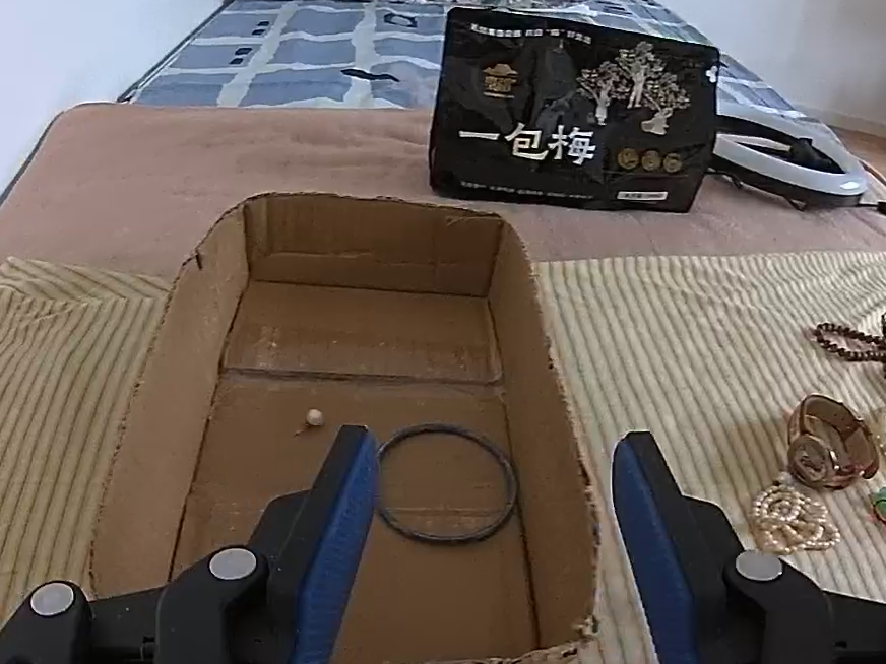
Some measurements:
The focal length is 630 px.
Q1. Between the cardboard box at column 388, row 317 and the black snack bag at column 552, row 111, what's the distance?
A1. roughly 224 millimetres

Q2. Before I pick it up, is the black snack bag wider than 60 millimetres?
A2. yep

